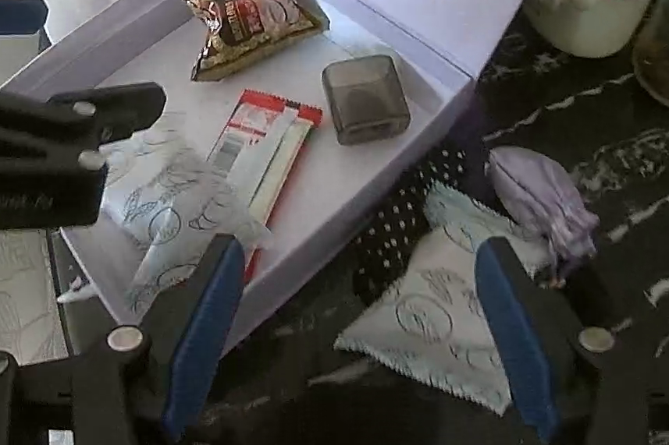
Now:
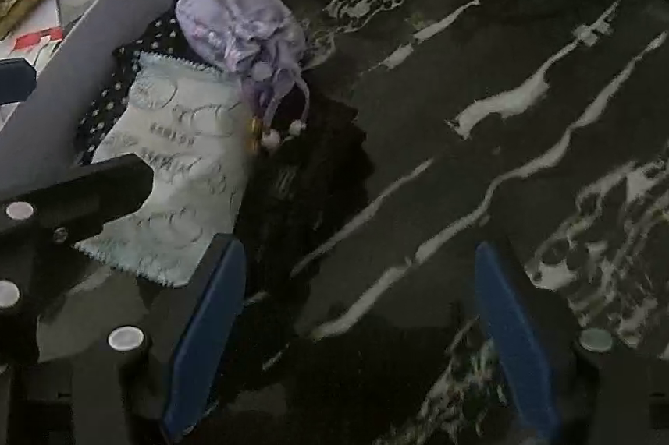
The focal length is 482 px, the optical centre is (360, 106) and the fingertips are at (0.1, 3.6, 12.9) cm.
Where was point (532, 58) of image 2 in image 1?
out of view
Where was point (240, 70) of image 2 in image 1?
[564, 245]
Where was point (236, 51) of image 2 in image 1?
[566, 230]
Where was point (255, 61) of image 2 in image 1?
[577, 241]
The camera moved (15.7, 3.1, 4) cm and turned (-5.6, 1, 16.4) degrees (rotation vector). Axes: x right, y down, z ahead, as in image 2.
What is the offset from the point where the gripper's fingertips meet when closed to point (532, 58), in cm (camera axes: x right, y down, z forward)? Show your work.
Same point in image 1: out of view, so can't triangulate
Depth by eye ≈ 23.1 cm
Right of the camera ≈ 8.7 cm
Down from the camera ≈ -2.4 cm
Offset = (right, down, depth) - fingertips = (8.7, -2.4, 23.1) - (0.1, 3.6, 12.9) = (8.6, -6.0, 10.2) cm
If I closed now, would that point be between the fingertips? no
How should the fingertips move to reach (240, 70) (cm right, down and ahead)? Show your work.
Same point in image 1: (564, 245)
Lens distortion: too large to triangulate
Depth by eye ≈ 18.6 cm
Right of the camera = (x - centre x) · depth / focal length = (240 - 360) · 18.6 / 482 = -4.6 cm
Down from the camera = (y - centre y) · depth / focal length = (70 - 106) · 18.6 / 482 = -1.4 cm
Offset = (right, down, depth) - fingertips = (-4.6, -1.4, 18.6) - (0.1, 3.6, 12.9) = (-4.7, -5.0, 5.7) cm
If I closed now, would that point be between the fingertips? no
